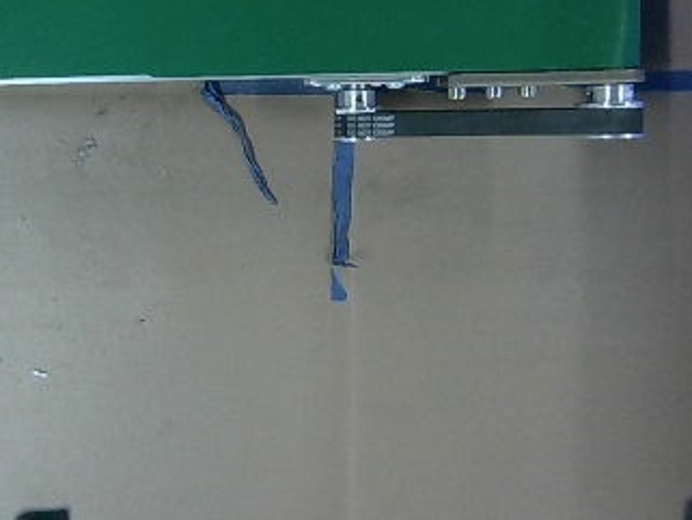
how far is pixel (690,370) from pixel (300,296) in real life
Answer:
About 190 mm
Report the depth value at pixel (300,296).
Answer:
About 471 mm
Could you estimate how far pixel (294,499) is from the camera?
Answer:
About 488 mm
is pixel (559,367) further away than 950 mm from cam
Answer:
No
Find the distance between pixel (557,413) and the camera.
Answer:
About 492 mm
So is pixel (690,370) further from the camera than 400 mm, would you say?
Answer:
Yes
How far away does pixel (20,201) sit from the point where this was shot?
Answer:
About 450 mm
